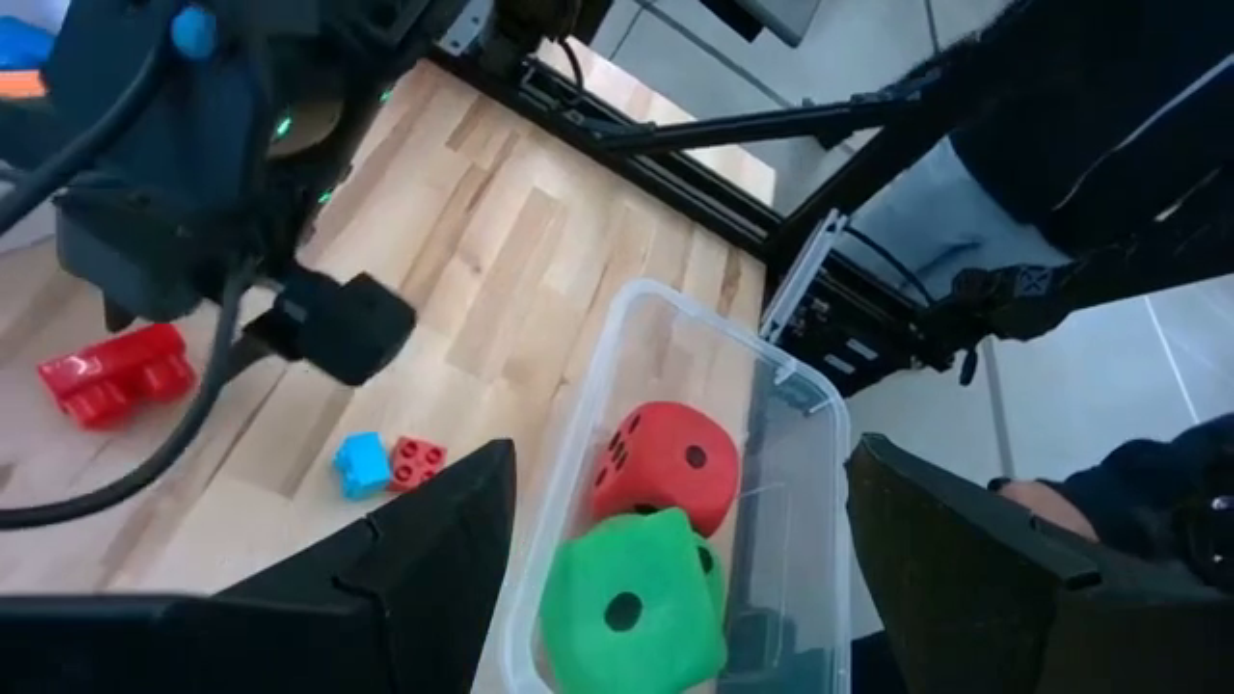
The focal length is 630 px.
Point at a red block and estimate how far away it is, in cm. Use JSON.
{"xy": [670, 463], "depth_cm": 43.2}
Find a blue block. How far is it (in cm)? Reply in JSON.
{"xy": [361, 463], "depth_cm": 37.5}
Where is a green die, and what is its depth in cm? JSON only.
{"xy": [631, 604], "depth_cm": 29.2}
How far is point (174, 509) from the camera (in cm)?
34.4
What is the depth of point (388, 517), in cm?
7.5
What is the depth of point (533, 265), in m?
0.553
